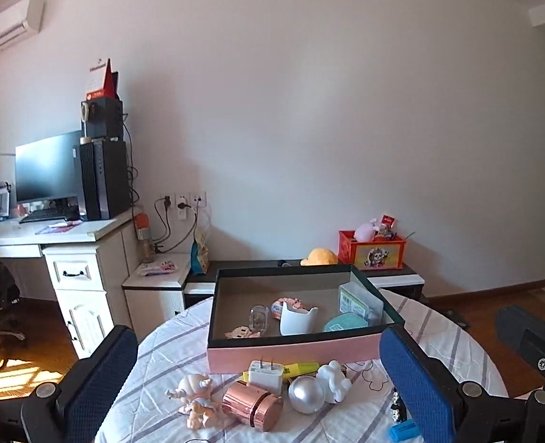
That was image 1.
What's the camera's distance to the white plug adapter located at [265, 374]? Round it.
Approximately 0.30 meters.
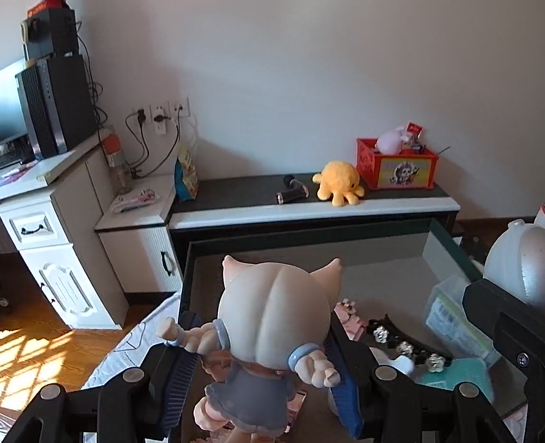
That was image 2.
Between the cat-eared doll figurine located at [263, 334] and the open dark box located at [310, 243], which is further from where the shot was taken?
The open dark box.
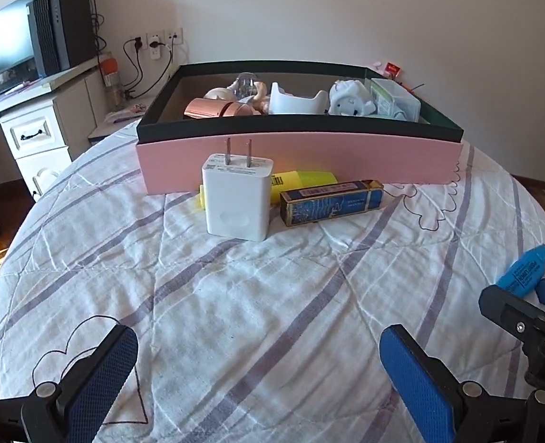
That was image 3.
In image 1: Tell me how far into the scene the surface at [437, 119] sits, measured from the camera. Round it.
Approximately 1.55 meters.
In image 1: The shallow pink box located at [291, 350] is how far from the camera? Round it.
Approximately 0.36 meters.
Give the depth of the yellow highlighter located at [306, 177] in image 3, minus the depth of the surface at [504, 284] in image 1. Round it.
-1.63 meters.
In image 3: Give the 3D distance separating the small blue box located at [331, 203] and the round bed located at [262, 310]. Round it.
Approximately 0.09 meters.
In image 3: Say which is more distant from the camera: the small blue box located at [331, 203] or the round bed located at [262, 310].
The small blue box.
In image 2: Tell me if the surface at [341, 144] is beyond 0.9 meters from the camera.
Yes.
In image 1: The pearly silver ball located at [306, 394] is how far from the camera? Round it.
Approximately 0.29 meters.
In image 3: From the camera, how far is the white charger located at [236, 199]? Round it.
Approximately 0.17 meters.
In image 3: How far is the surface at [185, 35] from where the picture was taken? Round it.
Approximately 1.12 meters.
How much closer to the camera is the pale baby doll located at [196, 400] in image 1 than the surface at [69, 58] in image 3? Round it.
0.56 meters.
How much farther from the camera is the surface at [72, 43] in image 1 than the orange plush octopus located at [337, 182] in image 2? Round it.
0.20 meters.
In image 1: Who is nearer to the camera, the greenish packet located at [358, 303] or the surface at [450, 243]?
The greenish packet located at [358, 303].
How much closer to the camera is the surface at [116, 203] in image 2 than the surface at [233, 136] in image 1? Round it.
0.42 meters.
